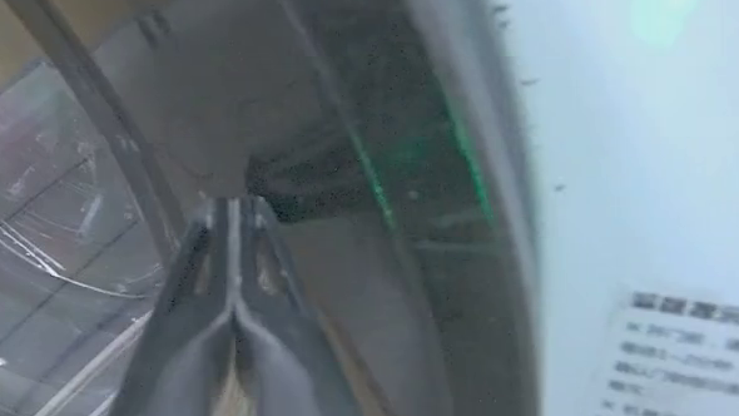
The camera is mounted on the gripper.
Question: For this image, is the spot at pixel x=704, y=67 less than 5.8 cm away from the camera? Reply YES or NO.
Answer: NO

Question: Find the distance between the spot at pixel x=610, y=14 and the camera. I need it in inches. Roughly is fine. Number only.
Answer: 5

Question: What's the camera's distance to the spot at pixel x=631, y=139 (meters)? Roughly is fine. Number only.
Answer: 0.13

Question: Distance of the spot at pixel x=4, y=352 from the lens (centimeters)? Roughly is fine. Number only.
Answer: 32

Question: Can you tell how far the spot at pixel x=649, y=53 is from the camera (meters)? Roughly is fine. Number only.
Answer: 0.13

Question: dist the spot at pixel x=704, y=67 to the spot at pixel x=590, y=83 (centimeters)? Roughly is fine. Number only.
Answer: 2

